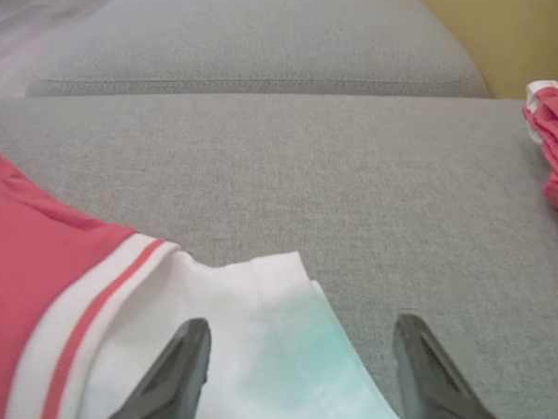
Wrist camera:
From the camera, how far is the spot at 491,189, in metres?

0.243 metres

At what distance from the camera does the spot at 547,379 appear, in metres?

0.145 metres

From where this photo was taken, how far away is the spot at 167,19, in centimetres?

63.2 centimetres

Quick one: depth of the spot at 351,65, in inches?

21.4 inches

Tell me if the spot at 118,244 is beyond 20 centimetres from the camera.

no

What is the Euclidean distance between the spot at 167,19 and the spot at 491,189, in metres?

0.514 metres

